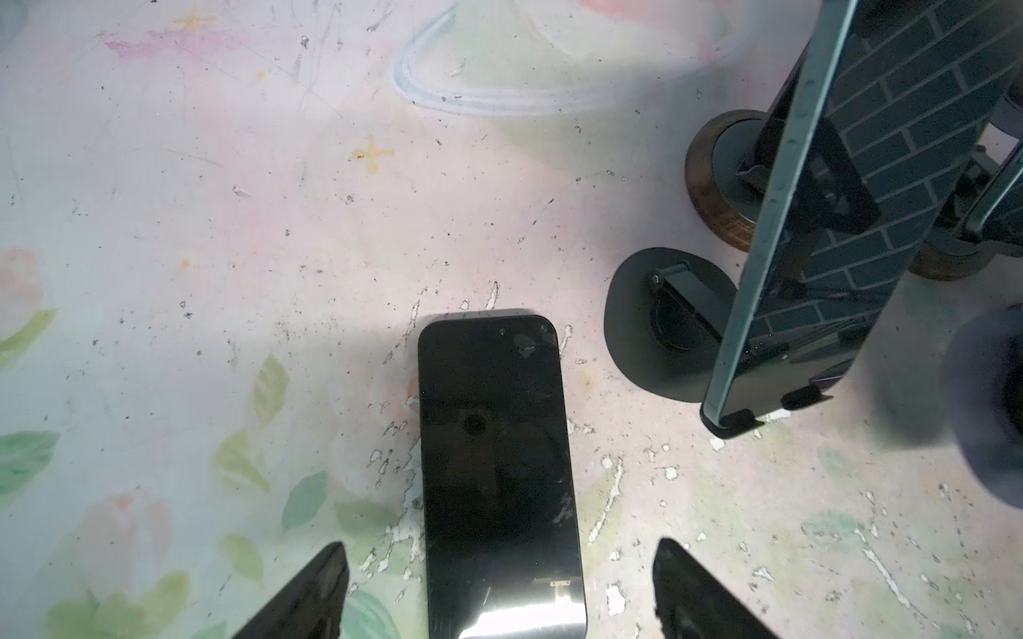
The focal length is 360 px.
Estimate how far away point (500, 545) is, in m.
0.17
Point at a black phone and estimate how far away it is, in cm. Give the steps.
Pixel: (498, 493)
Endpoints: (423, 483), (571, 476)
Span in the image = √((571 - 423)² + (483 - 476)²) = 148 px
Physical span ≈ 7.1 cm
Depth = focal length · physical span / span in the image = 360 · 7.1 / 148 = 17.3 cm
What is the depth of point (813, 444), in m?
0.20
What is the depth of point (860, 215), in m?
0.11
